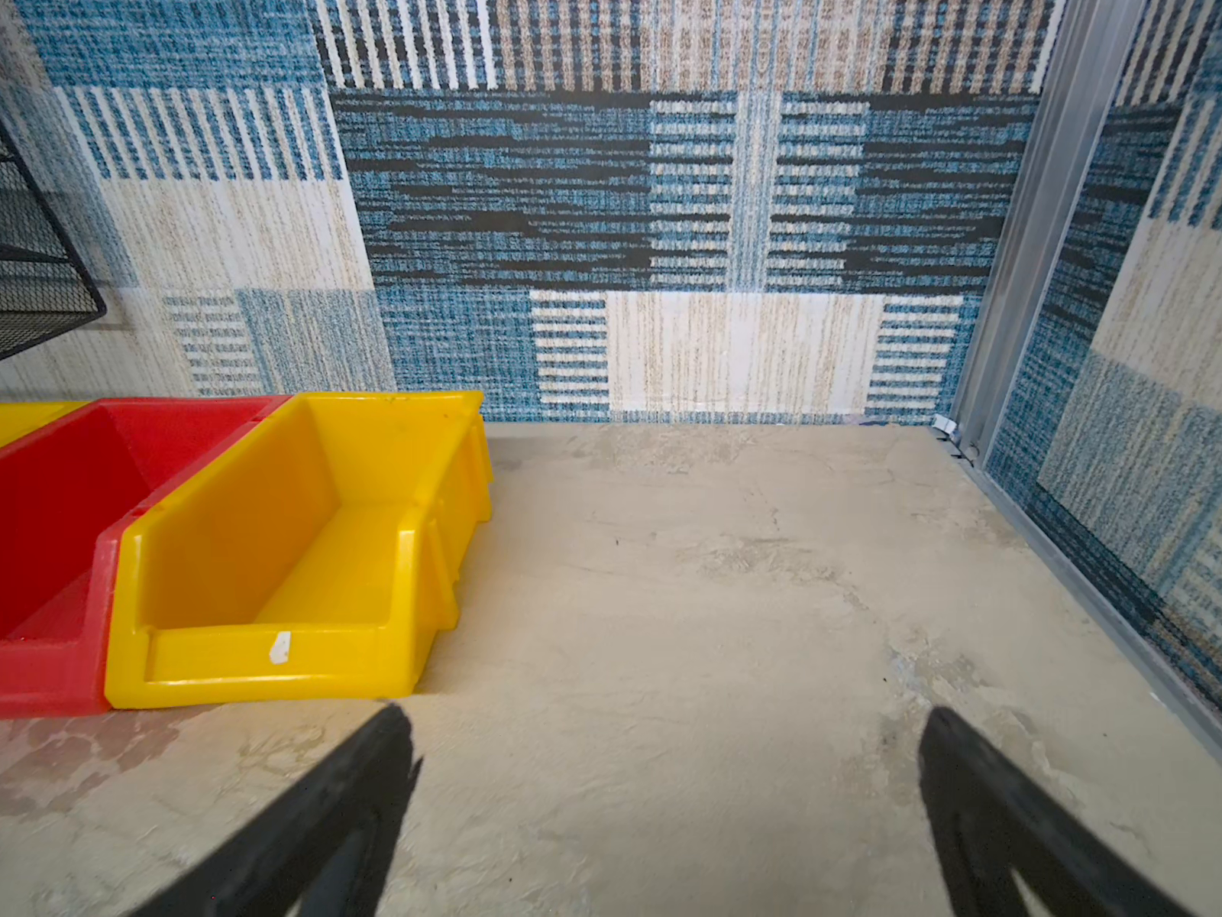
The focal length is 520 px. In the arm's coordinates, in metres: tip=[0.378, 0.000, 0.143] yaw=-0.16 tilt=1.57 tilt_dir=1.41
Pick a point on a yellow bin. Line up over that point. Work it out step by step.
Yellow bin: pixel (290, 565)
Going straight down, the gripper lands: below the image
Offset right in the image ≈ -0.227 m
Offset up in the image ≈ 0.182 m
Image right, in the arm's axes = (cos(yaw), sin(yaw)) = (cos(-0.16), sin(-0.16)) = (0.987, -0.159)
Image up, in the arm's axes = (-sin(yaw), cos(yaw)) = (0.159, 0.987)
Move = offset right × image right + offset up × image up = -0.227 × (0.987, -0.159) + 0.182 × (0.159, 0.987) = (-0.195, 0.216) m
Goal = tip + move = (0.378, 0.000) + (-0.195, 0.216) = (0.183, 0.216) m
Distance to move = √((-0.195)² + 0.216²) = 0.291 m
Already lined up (within 0.02 m)? 0.291 ≥ 0.02, so no
